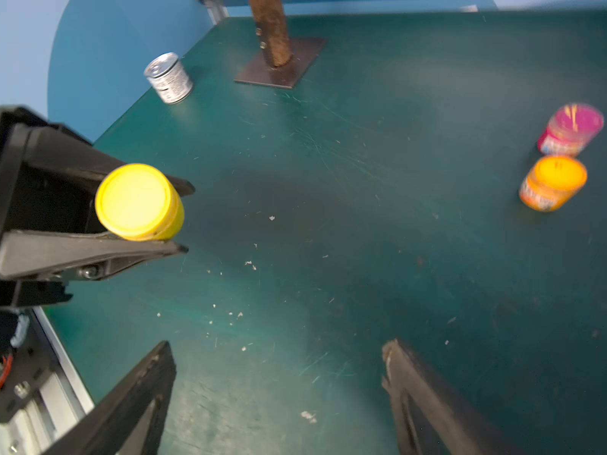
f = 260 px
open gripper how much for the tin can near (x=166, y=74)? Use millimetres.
I'd estimate 71 millimetres.

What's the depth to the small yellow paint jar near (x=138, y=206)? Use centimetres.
11.0 centimetres from the camera.

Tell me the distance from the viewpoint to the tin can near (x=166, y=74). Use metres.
Approximately 0.511 metres.

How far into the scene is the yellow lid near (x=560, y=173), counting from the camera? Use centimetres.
The depth is 22.7 centimetres.

